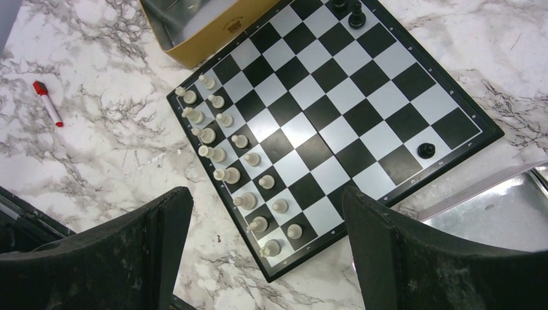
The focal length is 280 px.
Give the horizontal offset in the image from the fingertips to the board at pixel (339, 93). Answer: The left-right offset of the board at pixel (339, 93) with respect to the end effector is 7.8 cm right.
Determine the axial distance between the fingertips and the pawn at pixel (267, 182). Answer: The approach-axis offset between the TCP and the pawn at pixel (267, 182) is 9.7 cm.
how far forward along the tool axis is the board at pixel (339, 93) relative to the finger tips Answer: The board at pixel (339, 93) lies ahead of the gripper tips, along the gripper axis, by 17.6 cm.
